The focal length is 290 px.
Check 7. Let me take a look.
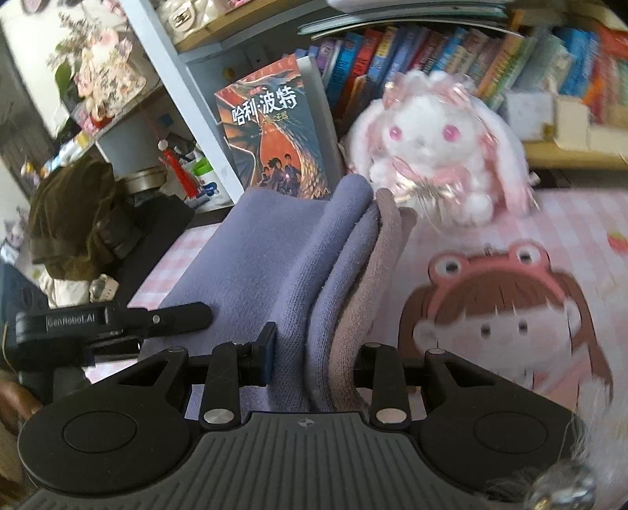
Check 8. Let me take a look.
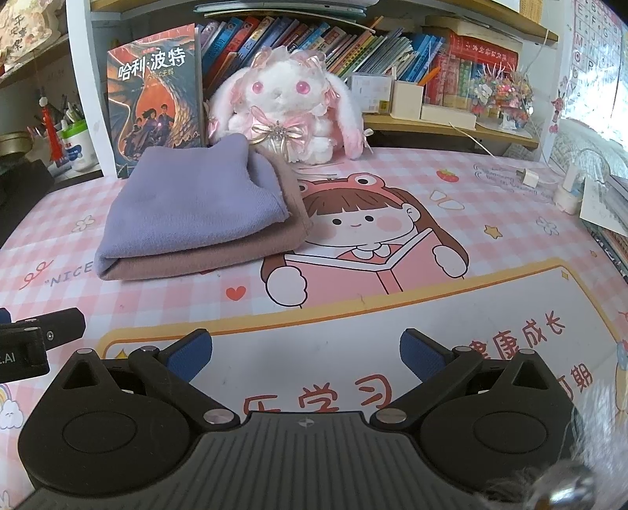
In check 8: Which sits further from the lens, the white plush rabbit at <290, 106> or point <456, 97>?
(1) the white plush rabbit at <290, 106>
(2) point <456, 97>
2
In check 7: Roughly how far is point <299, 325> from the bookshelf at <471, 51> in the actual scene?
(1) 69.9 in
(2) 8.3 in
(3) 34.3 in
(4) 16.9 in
4
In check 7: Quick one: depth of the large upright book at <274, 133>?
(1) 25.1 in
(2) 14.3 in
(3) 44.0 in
2
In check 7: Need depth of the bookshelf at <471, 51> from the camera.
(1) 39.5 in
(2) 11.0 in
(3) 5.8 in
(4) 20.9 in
2
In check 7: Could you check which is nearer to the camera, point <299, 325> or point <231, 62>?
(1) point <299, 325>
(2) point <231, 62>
1
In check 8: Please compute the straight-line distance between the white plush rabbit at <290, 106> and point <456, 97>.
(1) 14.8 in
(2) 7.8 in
1
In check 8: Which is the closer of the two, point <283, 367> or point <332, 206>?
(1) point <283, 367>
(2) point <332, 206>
1
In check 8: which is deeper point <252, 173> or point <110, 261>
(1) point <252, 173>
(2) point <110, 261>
1
